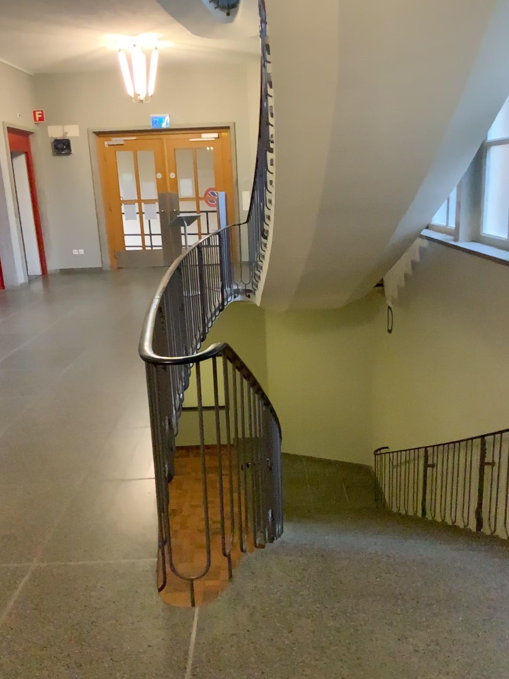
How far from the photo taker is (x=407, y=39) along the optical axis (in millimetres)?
3143

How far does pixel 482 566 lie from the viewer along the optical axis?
91.3 inches

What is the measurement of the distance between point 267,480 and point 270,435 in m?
0.25

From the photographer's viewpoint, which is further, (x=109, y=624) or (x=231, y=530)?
(x=231, y=530)

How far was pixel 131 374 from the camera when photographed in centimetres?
461

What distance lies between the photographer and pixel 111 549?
242 cm

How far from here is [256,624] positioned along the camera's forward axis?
1974mm

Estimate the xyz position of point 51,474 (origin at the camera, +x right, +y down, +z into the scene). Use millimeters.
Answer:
(-1065, 705, 3097)

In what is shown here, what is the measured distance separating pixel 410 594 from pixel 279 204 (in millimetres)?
3401

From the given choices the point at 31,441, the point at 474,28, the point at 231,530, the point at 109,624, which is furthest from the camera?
the point at 31,441

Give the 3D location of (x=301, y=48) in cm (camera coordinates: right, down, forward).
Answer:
(26, -163, 328)

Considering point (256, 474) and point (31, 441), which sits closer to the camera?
point (256, 474)

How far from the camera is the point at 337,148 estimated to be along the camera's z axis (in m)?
4.11

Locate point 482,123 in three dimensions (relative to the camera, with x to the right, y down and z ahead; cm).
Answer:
(156, -148, 400)

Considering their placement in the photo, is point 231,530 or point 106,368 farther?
point 106,368

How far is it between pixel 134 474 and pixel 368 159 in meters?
2.75

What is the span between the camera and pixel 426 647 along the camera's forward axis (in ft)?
6.06

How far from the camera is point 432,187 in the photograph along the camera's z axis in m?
4.84

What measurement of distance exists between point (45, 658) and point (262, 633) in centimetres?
69

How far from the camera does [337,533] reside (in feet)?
11.0

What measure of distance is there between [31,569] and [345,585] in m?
1.22

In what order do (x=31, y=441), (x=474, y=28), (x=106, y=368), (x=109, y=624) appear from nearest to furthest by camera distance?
1. (x=109, y=624)
2. (x=474, y=28)
3. (x=31, y=441)
4. (x=106, y=368)

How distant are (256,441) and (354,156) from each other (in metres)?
2.26
